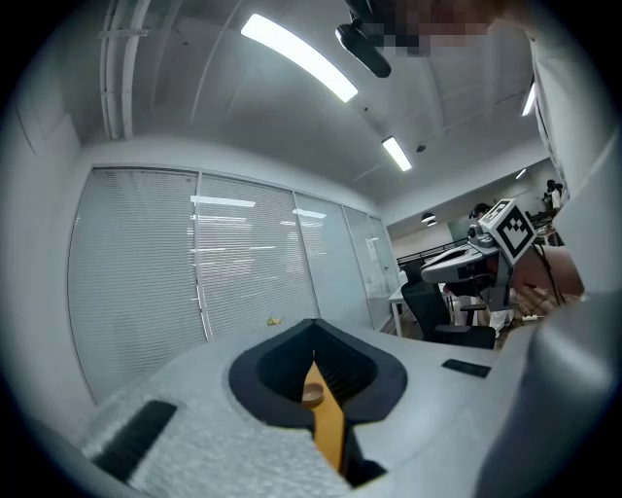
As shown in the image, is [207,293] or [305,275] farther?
[305,275]

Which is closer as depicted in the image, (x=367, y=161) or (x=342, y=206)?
(x=342, y=206)

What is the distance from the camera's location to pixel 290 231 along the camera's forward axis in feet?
5.284

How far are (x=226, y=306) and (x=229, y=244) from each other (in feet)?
1.667

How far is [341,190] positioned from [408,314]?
2800 mm

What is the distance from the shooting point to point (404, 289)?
101.4cm

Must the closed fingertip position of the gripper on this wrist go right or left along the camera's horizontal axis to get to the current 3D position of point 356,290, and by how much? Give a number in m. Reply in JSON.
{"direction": "right", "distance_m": 0.689}

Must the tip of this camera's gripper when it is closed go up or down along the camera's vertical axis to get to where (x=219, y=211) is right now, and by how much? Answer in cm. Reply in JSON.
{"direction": "up", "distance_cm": 37.5}

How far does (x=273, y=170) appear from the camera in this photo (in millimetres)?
1683

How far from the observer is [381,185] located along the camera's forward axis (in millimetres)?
3640

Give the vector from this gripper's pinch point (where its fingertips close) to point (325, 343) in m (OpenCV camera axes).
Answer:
(0.003, 0.012, -0.021)

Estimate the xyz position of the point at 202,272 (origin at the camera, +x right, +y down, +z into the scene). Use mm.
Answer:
(-803, 188, 950)

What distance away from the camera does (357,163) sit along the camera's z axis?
2.875 m

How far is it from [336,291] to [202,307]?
4.806ft

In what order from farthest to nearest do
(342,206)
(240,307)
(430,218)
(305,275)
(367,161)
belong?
(430,218) → (367,161) → (342,206) → (305,275) → (240,307)

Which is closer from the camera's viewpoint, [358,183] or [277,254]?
[277,254]

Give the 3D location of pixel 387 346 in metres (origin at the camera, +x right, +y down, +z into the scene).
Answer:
(0.041, 0.052, 0.063)

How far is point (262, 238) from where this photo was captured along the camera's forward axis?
1370 mm

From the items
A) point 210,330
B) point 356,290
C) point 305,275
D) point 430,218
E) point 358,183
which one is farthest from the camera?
point 430,218

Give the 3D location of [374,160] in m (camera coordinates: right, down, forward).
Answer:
(1.458, -1.974, 2.836)

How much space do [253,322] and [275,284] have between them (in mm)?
389

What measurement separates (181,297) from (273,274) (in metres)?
0.779

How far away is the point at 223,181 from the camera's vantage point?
1.239 m

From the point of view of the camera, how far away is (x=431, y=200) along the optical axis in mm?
2895

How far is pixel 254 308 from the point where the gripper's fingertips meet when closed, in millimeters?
1209

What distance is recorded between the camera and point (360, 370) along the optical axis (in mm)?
60

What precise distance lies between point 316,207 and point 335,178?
3.502ft
